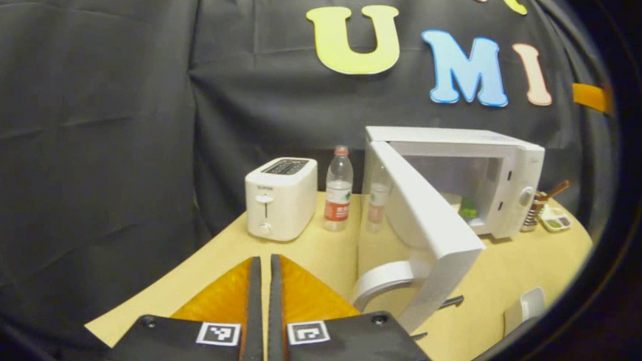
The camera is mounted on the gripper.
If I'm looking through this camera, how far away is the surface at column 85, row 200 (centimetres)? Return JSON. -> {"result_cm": 40.3}
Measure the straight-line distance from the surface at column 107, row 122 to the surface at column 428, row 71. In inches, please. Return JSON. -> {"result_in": 42.3}
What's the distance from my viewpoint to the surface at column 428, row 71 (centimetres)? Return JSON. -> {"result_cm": 70.8}
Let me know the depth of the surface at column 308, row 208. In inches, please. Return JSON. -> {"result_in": 24.4}
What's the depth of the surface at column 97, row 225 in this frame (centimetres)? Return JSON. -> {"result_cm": 44.6}
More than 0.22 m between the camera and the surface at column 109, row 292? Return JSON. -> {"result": true}
